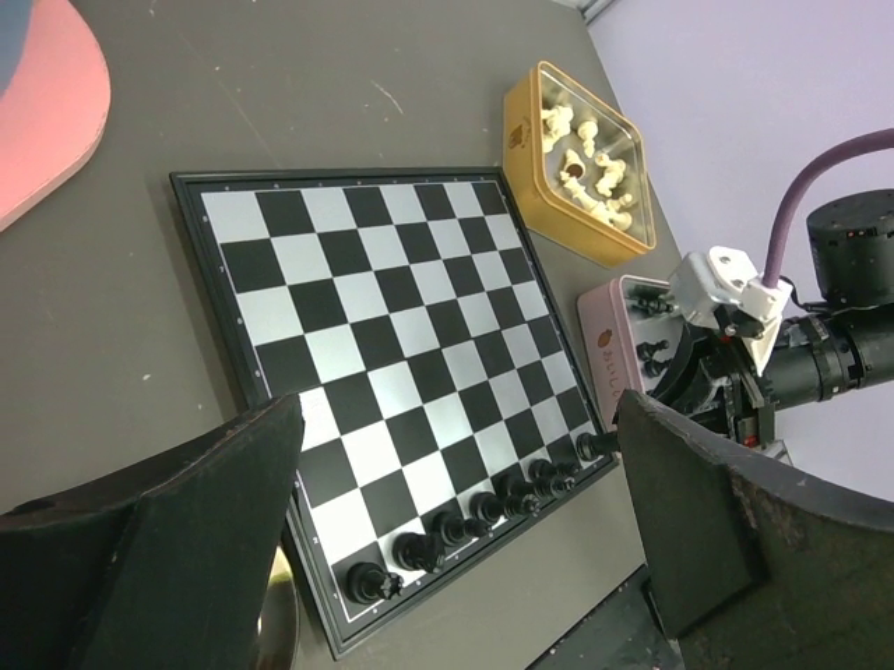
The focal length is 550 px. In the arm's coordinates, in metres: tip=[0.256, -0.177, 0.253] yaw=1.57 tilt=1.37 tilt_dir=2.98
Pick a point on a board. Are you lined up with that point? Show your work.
Board: at (383, 296)
Where the gripper would land if lowered vertically: (224, 505)
Error right in the image: about 0.082 m
Error up in the image: about 0.157 m
Image right, in the arm's axes = (cos(yaw), sin(yaw)) = (cos(1.57), sin(1.57)) = (0.001, 1.000)
Image up, in the arm's axes = (-sin(yaw), cos(yaw)) = (-1.000, 0.001)
Move = error right * image right + error up * image up = 0.082 * (0.001, 1.000) + 0.157 * (-1.000, 0.001) = (-0.157, 0.082) m
Goal = tip + move = (0.256, -0.177) + (-0.157, 0.082) = (0.099, -0.095) m
Distance to move = sqrt((-0.157)^2 + 0.082^2) = 0.177 m
Lined up (within 0.02 m)? 0.177 >= 0.02, so no
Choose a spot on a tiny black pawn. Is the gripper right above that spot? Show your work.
Tiny black pawn: at (485, 505)
Where the gripper would land if lowered vertically: (224, 505)
Error right in the image: about 0.175 m
Error up in the image: about 0.012 m
Image right, in the arm's axes = (cos(yaw), sin(yaw)) = (cos(1.57), sin(1.57)) = (0.001, 1.000)
Image up, in the arm's axes = (-sin(yaw), cos(yaw)) = (-1.000, 0.001)
Move = error right * image right + error up * image up = 0.175 * (0.001, 1.000) + 0.012 * (-1.000, 0.001) = (-0.012, 0.175) m
Goal = tip + move = (0.256, -0.177) + (-0.012, 0.175) = (0.244, -0.002) m
Distance to move = sqrt((-0.012)^2 + 0.175^2) = 0.175 m
Lined up (within 0.02 m)? 0.175 >= 0.02, so no
